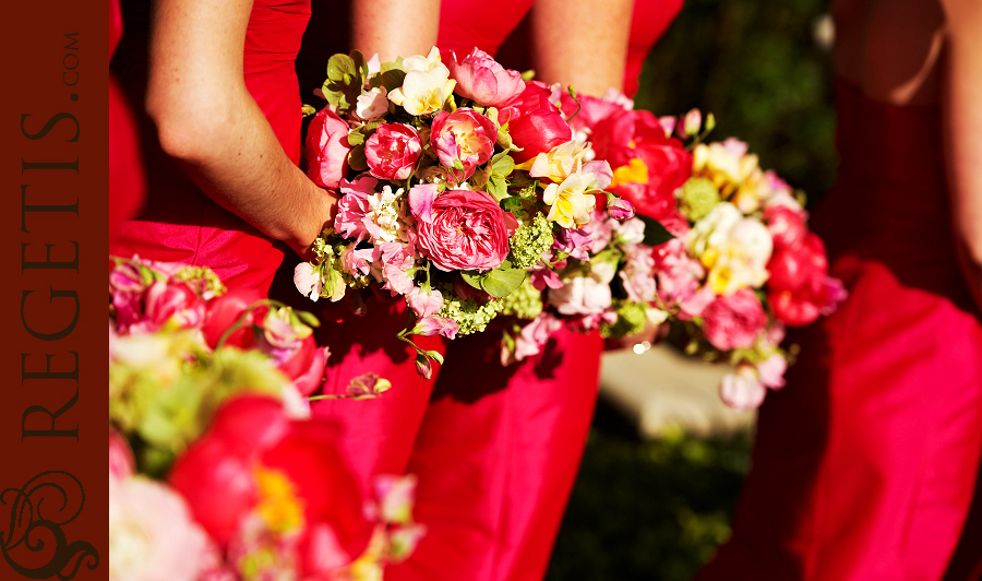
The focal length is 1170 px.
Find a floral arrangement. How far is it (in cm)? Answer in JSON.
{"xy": [460, 198], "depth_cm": 92.6}
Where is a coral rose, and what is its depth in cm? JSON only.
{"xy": [465, 232], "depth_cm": 92.6}
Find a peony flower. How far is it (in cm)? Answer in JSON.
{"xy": [275, 485], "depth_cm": 62.9}
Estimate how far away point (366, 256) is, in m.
0.97
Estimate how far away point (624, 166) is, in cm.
112.4
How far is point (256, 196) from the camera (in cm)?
95.8
